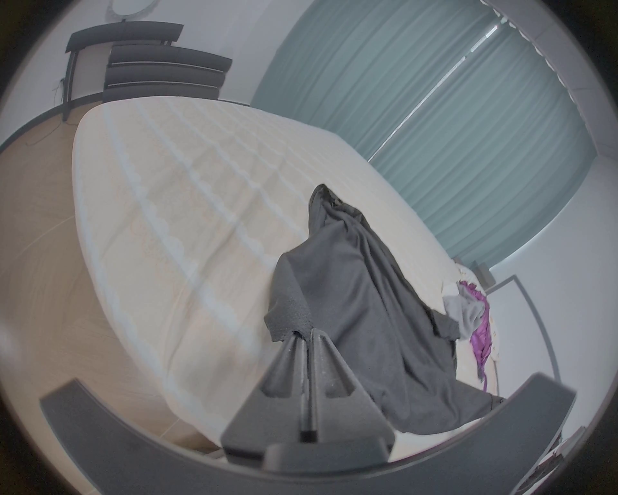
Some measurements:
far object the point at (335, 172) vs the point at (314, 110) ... the point at (314, 110)
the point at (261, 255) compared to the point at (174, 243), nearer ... the point at (174, 243)
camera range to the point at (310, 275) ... 19.7 cm
